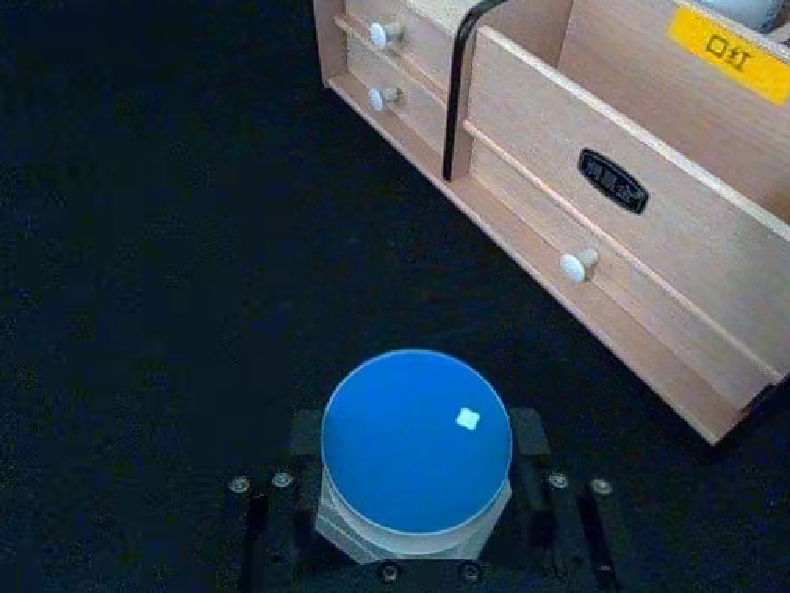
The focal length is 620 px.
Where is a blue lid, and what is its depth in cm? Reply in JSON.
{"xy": [416, 442], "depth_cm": 15.2}
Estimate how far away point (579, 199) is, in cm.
23.7
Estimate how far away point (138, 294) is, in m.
0.27
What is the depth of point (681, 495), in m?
0.21
